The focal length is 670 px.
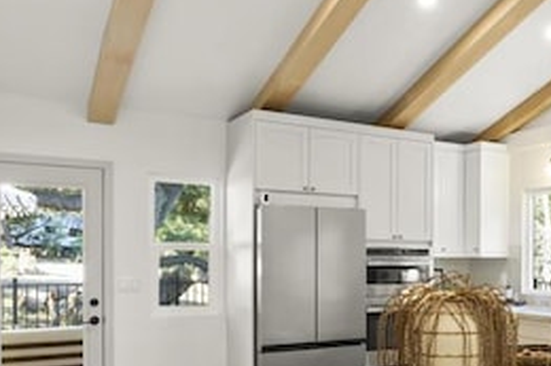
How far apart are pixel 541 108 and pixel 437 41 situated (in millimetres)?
1429

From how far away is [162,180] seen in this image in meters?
5.72

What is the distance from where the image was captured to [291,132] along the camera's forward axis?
5413mm

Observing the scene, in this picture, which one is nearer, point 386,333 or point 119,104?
point 386,333

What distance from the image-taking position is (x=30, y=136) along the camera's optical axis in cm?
539

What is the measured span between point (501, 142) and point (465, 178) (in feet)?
1.62

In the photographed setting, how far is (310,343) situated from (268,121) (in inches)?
68.6

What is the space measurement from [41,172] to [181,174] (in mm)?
1001

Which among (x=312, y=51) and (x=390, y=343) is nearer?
(x=390, y=343)

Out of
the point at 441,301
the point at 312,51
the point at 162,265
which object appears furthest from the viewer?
the point at 162,265

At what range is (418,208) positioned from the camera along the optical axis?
581 cm

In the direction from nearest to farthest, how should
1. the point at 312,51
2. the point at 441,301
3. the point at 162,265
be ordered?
the point at 441,301
the point at 312,51
the point at 162,265

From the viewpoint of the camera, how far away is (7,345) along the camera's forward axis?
523 centimetres

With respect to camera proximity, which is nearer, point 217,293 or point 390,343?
point 390,343

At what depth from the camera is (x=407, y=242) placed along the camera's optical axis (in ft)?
18.8

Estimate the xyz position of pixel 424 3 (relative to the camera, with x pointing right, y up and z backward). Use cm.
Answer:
(102, 120, -457)

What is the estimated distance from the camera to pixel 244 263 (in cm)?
537

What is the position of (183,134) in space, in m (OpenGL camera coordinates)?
(-0.70, 0.37, -5.80)

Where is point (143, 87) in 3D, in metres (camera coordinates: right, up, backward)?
(-0.93, 0.68, -5.38)

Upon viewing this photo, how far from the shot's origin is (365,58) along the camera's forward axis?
5134mm

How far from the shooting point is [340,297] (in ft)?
17.1

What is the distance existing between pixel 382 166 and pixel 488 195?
1124 mm

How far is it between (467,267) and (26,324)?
386cm
